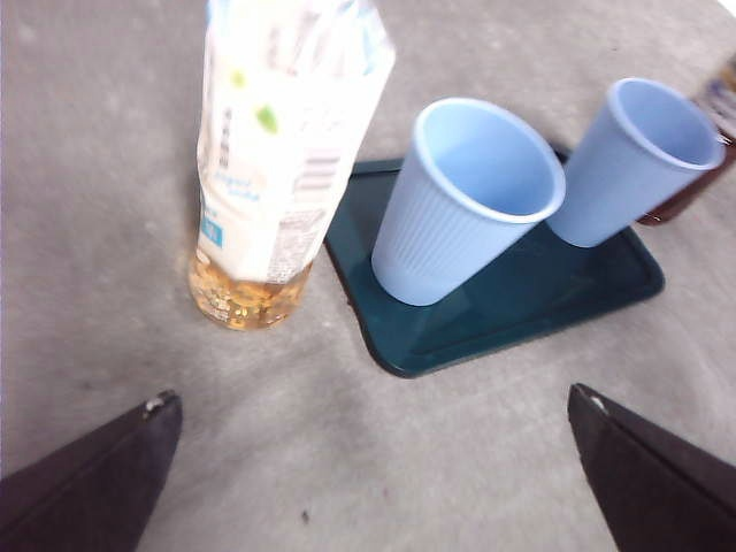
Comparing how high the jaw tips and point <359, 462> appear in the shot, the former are higher.
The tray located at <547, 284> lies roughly 30.6 centimetres from the fingertips.
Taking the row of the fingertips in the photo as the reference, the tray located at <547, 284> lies above it.
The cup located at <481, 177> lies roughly 22.3 centimetres from the fingertips.
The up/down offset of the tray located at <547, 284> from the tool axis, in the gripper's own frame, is 7.4 centimetres down.
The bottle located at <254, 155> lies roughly 11.1 centimetres from the fingertips.
